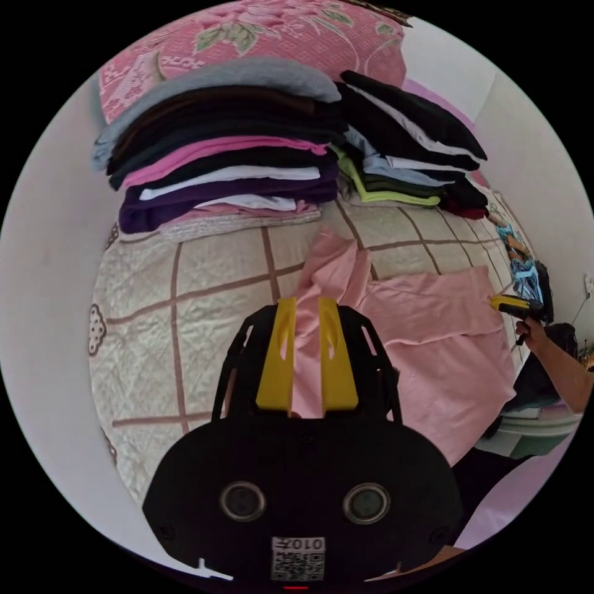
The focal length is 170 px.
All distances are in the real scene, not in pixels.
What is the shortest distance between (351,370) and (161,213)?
33.5cm

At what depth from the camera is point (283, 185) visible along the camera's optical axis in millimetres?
251

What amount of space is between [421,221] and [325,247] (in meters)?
0.35

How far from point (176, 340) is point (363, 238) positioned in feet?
1.42

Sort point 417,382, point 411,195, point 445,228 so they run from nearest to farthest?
1. point 417,382
2. point 411,195
3. point 445,228

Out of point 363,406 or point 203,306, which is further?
point 203,306

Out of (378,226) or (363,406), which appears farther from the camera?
(378,226)

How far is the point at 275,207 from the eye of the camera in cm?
30.4

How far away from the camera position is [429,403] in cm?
25.3

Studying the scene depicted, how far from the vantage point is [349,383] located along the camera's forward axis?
0.07m

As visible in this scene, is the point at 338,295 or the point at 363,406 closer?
the point at 363,406

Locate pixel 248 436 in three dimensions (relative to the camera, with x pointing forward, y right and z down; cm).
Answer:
(4.6, -1.7, 4.4)

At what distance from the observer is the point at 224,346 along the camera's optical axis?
0.27 metres

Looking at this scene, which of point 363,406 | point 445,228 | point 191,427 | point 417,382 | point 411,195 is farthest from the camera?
point 445,228

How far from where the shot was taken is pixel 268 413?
2.36 inches

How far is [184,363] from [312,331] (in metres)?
0.23

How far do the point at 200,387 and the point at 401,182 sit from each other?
0.57 meters

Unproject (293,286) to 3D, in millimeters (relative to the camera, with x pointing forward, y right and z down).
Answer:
(306, -9, -28)

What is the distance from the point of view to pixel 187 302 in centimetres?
28.3

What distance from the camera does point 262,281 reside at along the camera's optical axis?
0.30 m

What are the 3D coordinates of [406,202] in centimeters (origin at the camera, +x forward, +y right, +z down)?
(39.9, 31.7, -29.3)

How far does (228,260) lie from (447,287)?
1.642 ft

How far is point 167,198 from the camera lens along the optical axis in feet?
0.63
